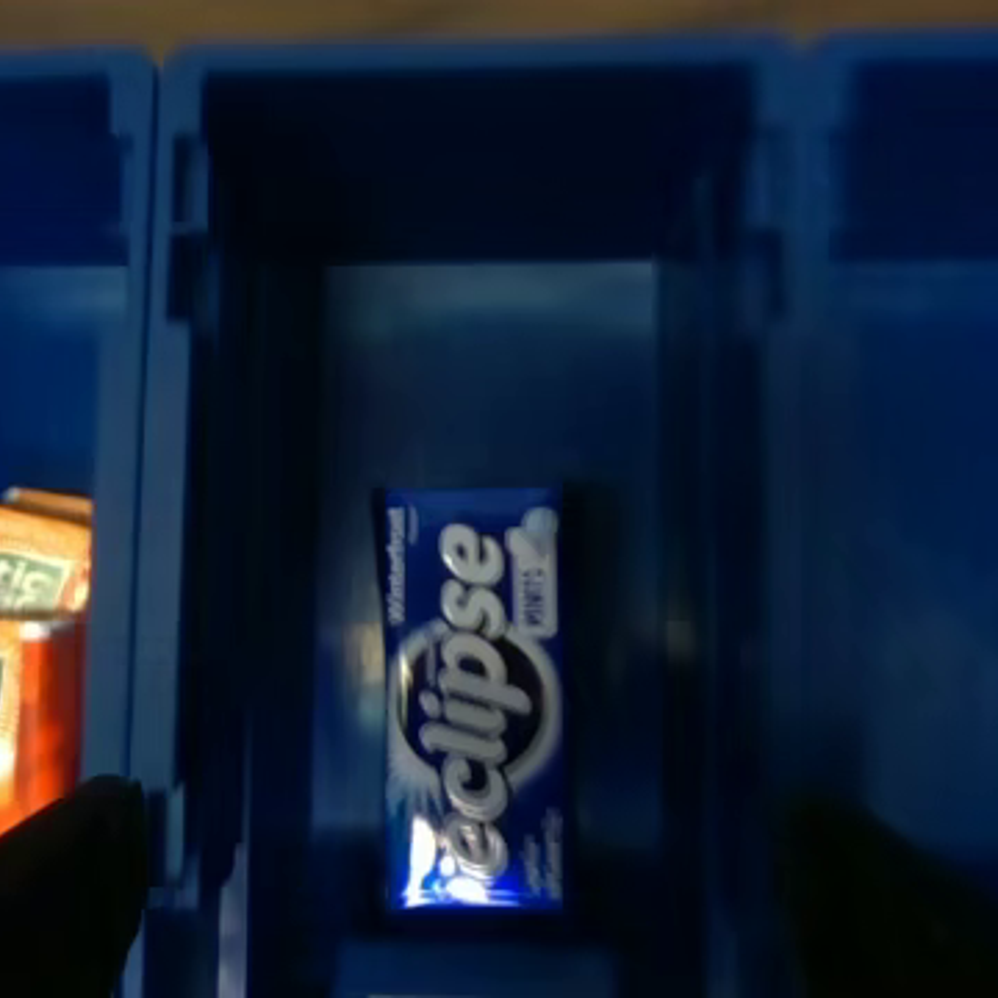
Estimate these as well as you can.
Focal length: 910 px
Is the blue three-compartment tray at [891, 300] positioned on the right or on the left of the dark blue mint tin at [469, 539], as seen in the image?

Right

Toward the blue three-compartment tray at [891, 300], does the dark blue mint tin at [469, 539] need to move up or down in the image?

Up

